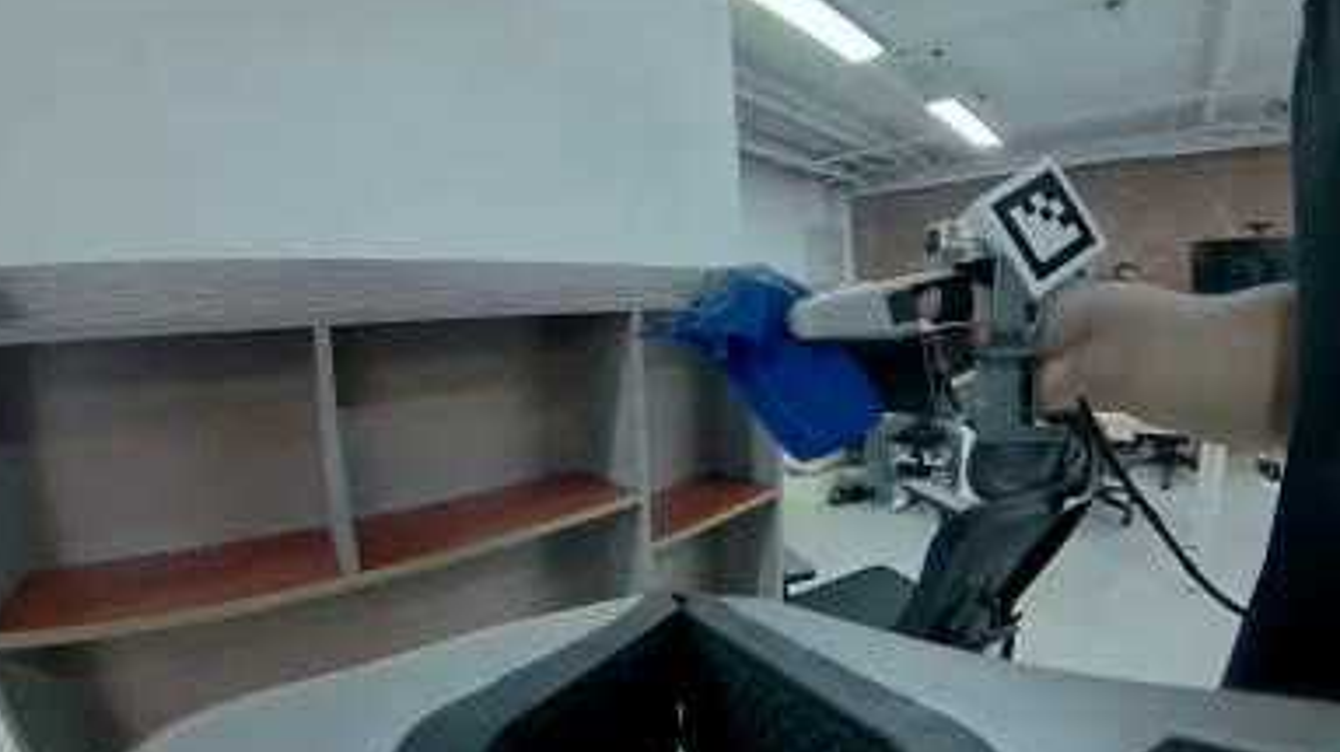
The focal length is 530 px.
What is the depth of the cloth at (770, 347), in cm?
32.6
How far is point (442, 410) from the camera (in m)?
0.546
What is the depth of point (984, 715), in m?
0.060
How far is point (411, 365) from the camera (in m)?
0.524
